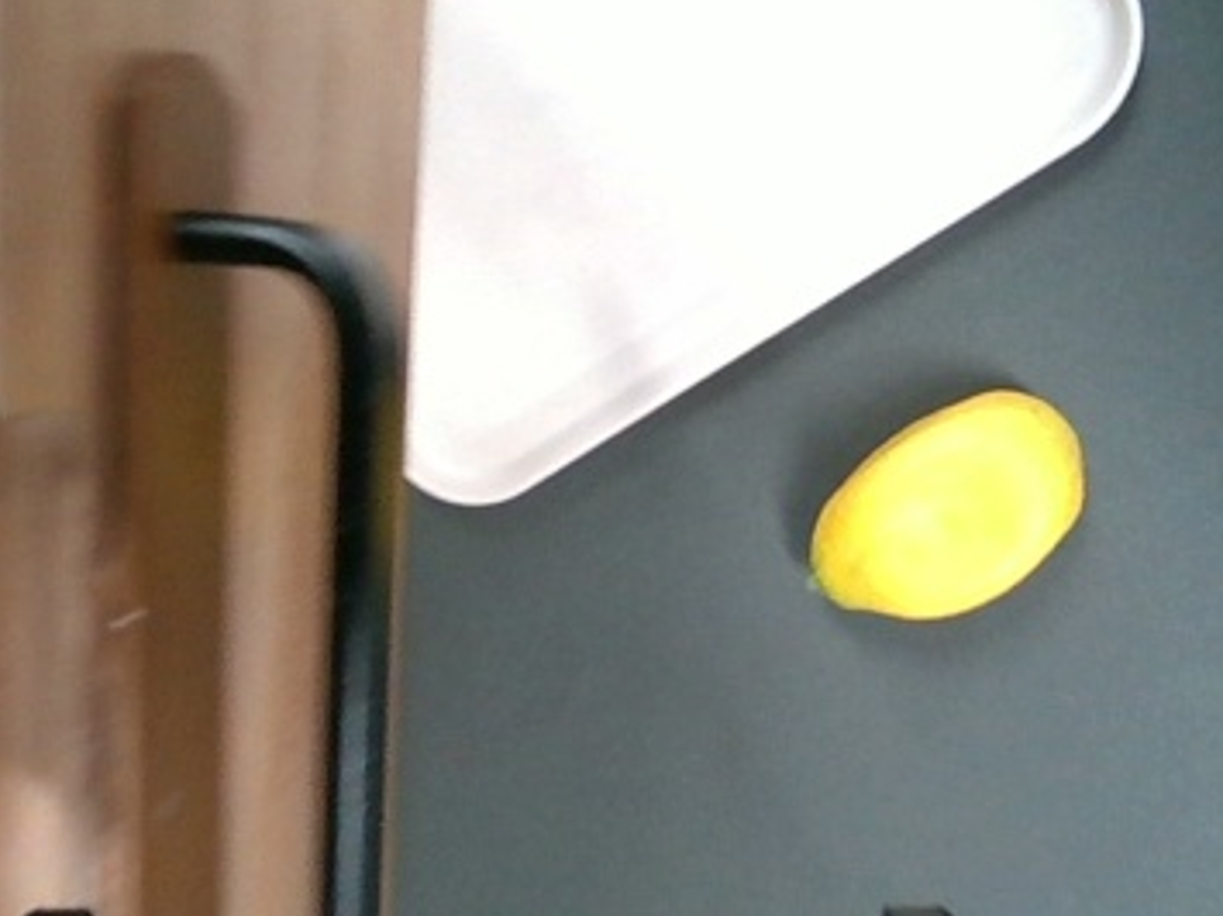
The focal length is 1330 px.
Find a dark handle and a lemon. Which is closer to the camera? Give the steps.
Dark handle: pixel (346, 752), depth ≈ 17.1 cm
Lemon: pixel (949, 507), depth ≈ 38.2 cm
Compare the depths: 17.1 < 38.2
Answer: dark handle
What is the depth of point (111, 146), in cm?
15.6
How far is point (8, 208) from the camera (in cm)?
13.9
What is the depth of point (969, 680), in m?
0.43
